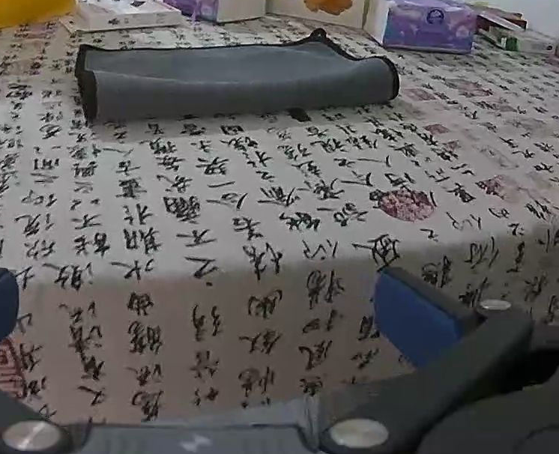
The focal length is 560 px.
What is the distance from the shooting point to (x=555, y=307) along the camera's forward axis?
389 millimetres

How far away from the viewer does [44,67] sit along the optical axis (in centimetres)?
53.4

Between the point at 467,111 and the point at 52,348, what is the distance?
43.7 centimetres

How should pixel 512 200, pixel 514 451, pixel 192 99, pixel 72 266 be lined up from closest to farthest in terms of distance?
1. pixel 514 451
2. pixel 72 266
3. pixel 512 200
4. pixel 192 99

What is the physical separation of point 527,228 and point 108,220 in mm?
269

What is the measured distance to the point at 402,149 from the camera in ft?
1.44

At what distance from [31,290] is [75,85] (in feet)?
0.98

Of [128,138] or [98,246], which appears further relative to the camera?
[128,138]

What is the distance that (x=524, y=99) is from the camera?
1.946 feet

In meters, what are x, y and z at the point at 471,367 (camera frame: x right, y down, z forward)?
(0.029, 0.022, 0.079)

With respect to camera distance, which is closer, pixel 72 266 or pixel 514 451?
pixel 514 451

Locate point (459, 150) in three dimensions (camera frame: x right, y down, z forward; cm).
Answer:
(15.2, -6.0, 45.1)

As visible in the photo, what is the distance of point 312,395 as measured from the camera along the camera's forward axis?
0.35 metres

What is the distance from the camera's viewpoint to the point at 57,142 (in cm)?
38.8

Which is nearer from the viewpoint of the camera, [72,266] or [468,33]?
[72,266]

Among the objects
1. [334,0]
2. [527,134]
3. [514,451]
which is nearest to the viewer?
[514,451]

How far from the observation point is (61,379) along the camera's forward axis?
288 millimetres

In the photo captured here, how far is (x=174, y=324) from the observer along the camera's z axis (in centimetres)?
29.0

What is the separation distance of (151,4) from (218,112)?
384 millimetres

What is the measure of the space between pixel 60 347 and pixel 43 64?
1.243 feet

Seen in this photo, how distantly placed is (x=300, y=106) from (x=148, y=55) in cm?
17.7

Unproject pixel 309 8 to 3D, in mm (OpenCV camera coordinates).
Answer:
(51, -330, 811)

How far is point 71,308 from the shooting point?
10.58 inches
